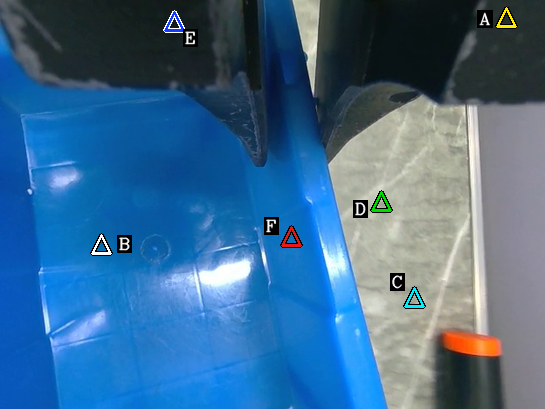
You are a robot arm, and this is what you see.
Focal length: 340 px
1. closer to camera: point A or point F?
Point A.
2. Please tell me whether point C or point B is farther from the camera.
Point C.
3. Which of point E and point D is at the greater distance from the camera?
Point D.
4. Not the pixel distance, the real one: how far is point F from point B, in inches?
4.9 inches.
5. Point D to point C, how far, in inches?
2.8 inches.
